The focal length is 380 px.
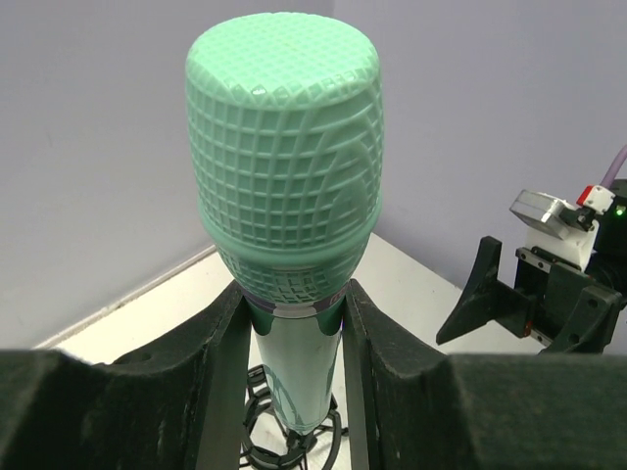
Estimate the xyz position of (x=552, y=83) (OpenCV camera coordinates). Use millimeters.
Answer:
(345, -228, 554)

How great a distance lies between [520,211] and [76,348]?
2.200 feet

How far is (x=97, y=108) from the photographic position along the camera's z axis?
0.494 m

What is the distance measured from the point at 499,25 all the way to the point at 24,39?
610 millimetres

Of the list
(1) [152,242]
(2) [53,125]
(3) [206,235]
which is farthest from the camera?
(3) [206,235]

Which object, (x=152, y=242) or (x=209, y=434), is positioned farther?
(x=152, y=242)

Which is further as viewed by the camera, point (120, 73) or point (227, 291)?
point (120, 73)

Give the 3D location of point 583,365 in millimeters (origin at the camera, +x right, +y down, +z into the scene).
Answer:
(24, 11, 33)

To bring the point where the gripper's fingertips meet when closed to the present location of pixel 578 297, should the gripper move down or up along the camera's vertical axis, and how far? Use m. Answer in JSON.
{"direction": "down", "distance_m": 0.031}

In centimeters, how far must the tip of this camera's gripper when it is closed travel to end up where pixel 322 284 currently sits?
5.6

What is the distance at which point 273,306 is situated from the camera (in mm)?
105

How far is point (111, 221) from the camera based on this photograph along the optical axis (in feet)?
1.979

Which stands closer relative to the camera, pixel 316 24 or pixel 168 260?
pixel 316 24

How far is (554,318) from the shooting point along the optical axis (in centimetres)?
35.7

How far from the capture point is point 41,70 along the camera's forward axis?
42.6 centimetres

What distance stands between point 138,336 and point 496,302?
0.559 m

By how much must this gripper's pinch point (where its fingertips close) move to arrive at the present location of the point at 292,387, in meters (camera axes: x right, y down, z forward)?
(-0.003, 0.040, 0.003)

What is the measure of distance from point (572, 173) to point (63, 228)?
2.535 ft

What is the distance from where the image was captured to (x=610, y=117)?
20.73 inches

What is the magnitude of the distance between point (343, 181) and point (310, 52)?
0.91 inches

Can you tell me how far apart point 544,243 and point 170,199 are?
572 millimetres

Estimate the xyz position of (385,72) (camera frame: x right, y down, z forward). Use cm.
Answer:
(13.1, -31.4, 71.9)

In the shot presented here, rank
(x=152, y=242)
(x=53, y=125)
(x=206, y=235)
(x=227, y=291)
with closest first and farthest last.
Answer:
(x=227, y=291), (x=53, y=125), (x=152, y=242), (x=206, y=235)

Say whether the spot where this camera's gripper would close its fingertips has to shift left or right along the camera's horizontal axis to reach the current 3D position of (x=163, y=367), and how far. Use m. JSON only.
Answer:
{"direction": "left", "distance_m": 0.020}

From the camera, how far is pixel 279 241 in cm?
7.7

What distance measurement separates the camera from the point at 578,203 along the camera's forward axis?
325 millimetres

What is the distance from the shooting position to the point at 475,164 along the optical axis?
69.2 centimetres
